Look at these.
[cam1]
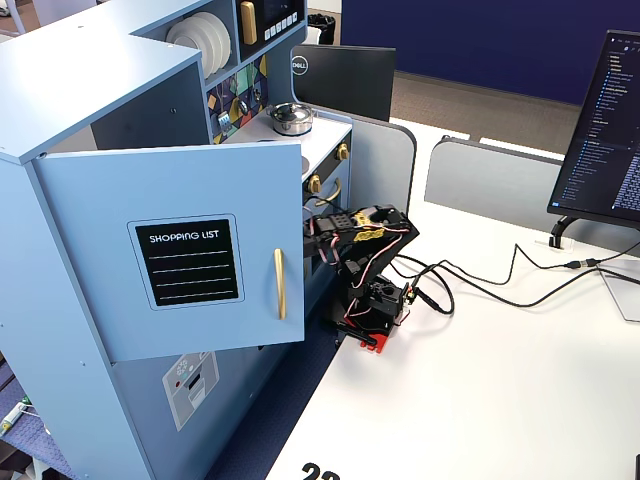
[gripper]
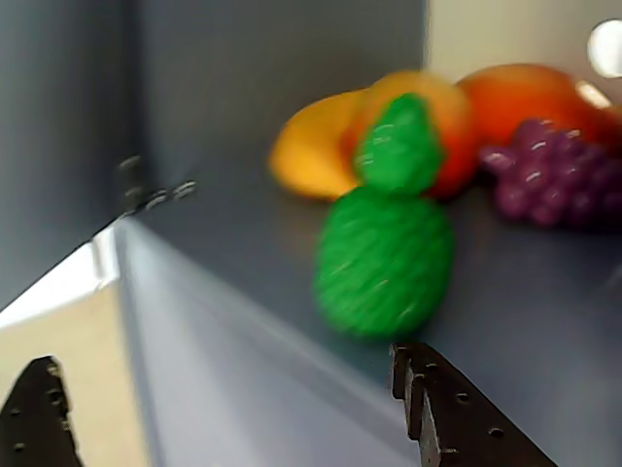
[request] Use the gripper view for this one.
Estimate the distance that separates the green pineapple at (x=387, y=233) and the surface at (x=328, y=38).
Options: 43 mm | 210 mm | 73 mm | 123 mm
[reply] 210 mm
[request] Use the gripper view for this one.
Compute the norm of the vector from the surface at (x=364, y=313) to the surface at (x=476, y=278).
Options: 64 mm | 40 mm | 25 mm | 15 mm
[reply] 64 mm
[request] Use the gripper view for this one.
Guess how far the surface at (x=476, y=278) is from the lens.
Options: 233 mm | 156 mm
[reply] 233 mm
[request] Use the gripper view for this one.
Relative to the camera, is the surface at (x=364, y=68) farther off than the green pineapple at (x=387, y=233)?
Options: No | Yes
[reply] Yes
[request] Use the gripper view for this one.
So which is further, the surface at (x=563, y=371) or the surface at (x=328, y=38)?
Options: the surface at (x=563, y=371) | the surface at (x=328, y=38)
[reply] the surface at (x=328, y=38)
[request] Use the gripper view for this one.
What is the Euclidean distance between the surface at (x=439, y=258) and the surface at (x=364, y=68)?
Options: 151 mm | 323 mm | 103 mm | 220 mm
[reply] 220 mm
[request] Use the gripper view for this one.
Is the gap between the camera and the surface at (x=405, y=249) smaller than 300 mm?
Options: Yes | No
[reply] Yes
